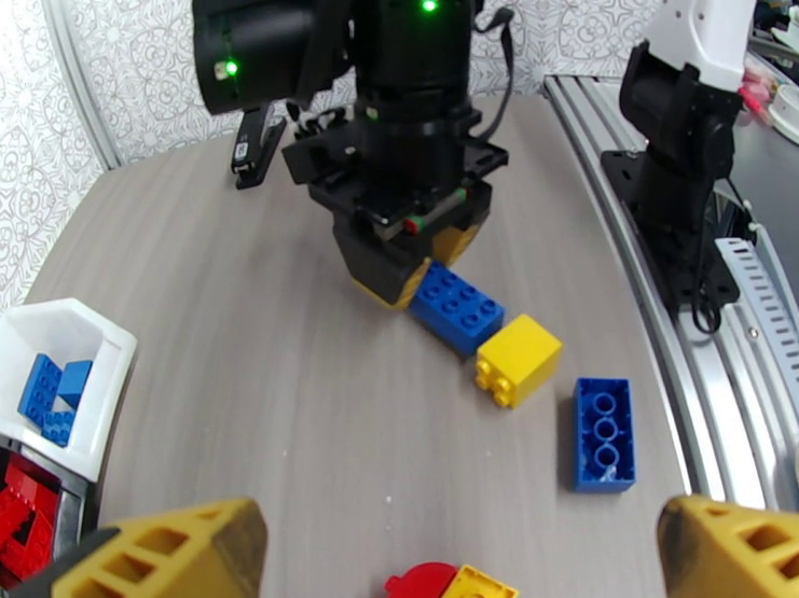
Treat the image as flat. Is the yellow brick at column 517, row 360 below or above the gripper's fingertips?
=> above
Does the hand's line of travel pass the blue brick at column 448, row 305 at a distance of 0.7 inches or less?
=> no
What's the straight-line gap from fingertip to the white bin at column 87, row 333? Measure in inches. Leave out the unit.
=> 13.3
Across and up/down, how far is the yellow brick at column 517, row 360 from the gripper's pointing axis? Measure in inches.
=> right 1.3, down 2.1
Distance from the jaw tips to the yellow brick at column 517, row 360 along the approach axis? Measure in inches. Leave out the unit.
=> 5.9
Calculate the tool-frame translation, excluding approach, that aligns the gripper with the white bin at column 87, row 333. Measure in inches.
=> left 11.4, down 1.9
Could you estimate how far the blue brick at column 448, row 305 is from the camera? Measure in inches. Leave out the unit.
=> 10.8
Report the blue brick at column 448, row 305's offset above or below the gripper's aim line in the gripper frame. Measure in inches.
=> down 1.5
